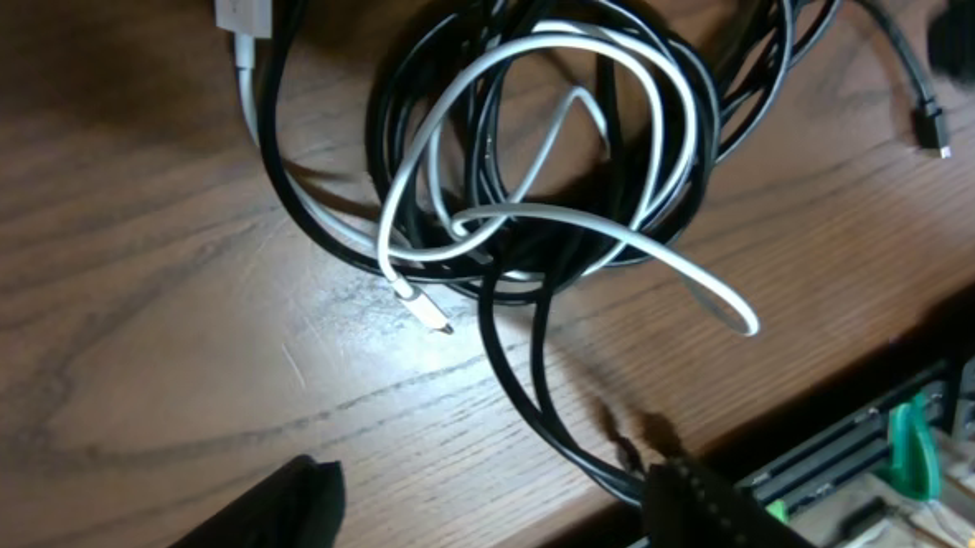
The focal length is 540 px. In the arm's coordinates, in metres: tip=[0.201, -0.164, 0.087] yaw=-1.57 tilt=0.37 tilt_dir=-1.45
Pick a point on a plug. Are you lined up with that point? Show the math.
Plug: at (927, 116)
Spot straight below the gripper: (392, 295)
Offset right in the image ≈ 0.234 m
Offset up in the image ≈ 0.051 m
Image right, in the arm's axes = (cos(yaw), sin(yaw)) = (cos(-1.57), sin(-1.57)) = (0.001, -1.000)
Image up, in the arm's axes = (-sin(yaw), cos(yaw)) = (1.000, 0.001)
Move = offset right × image right + offset up × image up = 0.234 × (0.001, -1.000) + 0.051 × (1.000, 0.001) = (0.051, -0.234) m
Goal = tip + move = (0.201, -0.164) + (0.051, -0.234) = (0.252, -0.398) m
Length of the move = √(0.051² + (-0.234)²) = 0.239 m
Lined up (within 0.02 m)? 0.239 ≥ 0.02, so no
